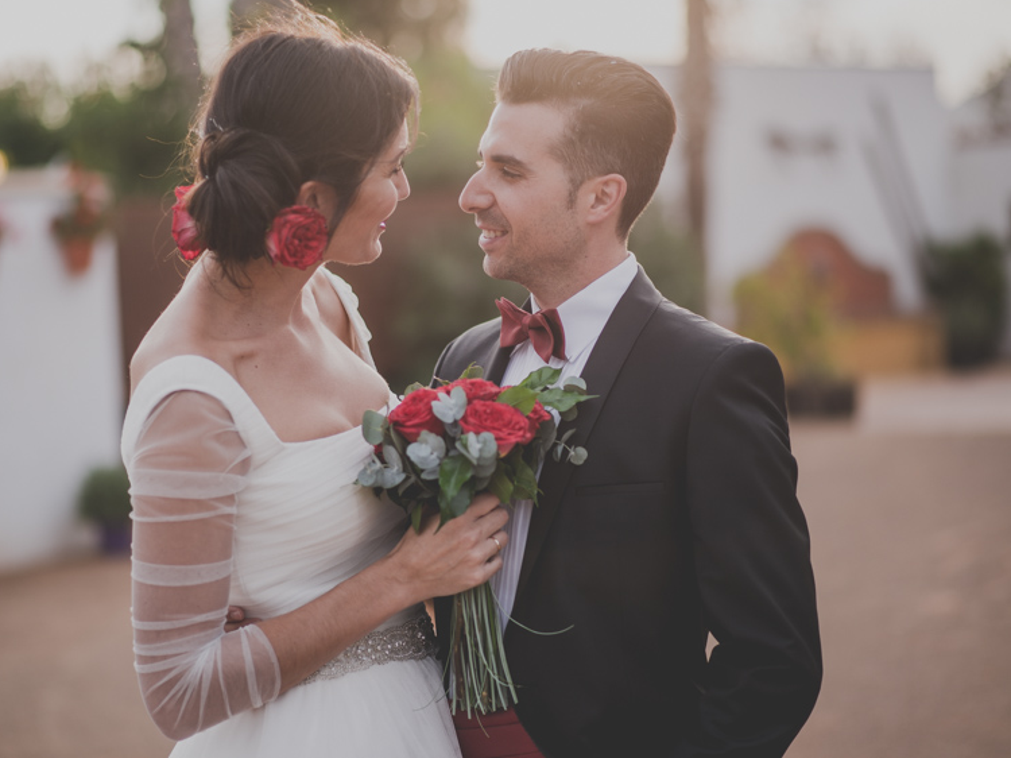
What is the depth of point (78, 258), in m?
7.906
